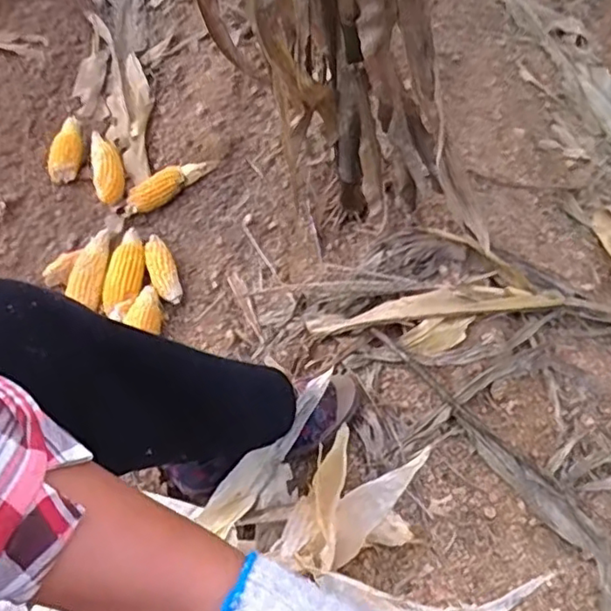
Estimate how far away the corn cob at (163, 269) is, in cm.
88.3
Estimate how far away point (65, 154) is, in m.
0.990
